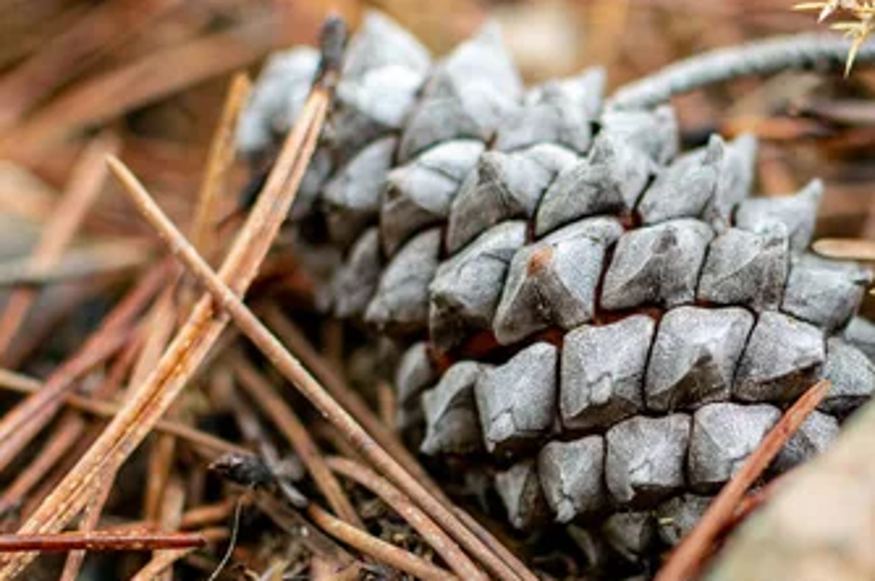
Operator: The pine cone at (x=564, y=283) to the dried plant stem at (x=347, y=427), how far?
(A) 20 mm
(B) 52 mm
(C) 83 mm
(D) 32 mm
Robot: (D)
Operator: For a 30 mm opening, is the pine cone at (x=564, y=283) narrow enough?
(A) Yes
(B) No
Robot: (B)
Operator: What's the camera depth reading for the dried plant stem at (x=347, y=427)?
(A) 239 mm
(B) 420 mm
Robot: (A)
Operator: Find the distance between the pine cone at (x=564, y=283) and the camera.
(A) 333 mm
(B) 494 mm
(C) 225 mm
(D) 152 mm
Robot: (C)
